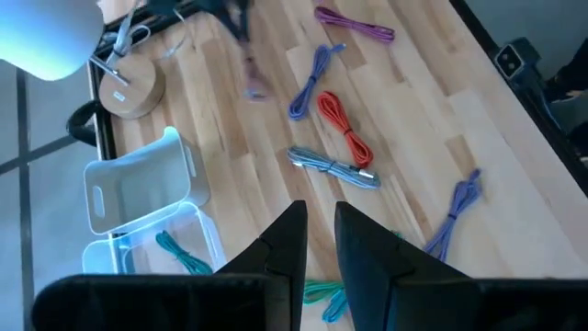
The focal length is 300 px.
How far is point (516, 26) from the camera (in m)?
1.374
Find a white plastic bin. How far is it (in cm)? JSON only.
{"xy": [140, 184], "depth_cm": 58.3}
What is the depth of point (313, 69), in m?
0.566
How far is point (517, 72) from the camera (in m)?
0.454
